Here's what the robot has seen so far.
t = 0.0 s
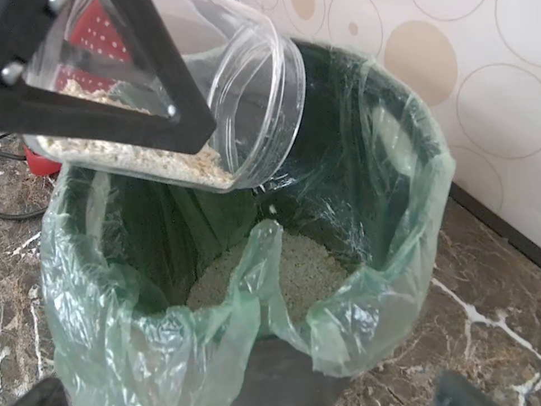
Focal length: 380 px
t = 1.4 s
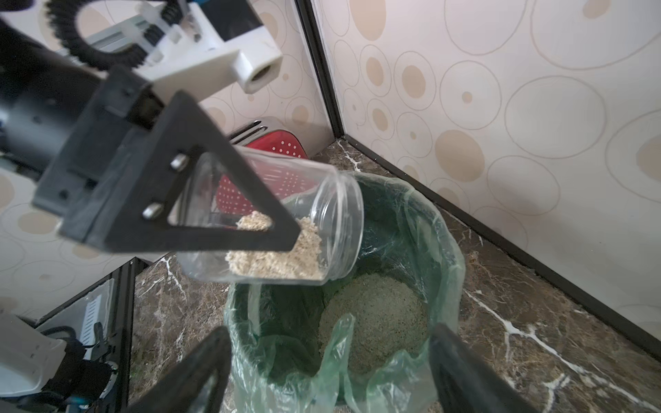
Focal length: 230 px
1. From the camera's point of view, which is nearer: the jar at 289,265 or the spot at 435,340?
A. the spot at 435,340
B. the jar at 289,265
A. the spot at 435,340
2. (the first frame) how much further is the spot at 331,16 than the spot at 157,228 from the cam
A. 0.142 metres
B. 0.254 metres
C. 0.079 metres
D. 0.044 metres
B. 0.254 metres
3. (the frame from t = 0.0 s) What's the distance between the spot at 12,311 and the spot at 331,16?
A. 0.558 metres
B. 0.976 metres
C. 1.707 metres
A. 0.558 metres
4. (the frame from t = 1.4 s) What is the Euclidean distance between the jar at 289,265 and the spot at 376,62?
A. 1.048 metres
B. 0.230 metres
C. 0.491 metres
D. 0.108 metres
C. 0.491 metres
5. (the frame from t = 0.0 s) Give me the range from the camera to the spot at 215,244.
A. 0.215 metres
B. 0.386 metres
B. 0.386 metres
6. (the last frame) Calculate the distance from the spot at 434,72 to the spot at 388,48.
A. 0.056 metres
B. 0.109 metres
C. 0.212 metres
B. 0.109 metres
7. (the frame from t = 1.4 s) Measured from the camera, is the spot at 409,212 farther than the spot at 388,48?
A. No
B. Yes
A. No
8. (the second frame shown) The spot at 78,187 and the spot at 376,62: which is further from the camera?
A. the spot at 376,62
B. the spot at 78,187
A. the spot at 376,62
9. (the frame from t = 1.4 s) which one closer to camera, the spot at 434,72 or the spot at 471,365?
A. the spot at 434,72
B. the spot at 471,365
B. the spot at 471,365
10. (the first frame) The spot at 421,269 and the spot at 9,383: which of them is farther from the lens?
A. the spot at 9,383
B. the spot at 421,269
A. the spot at 9,383
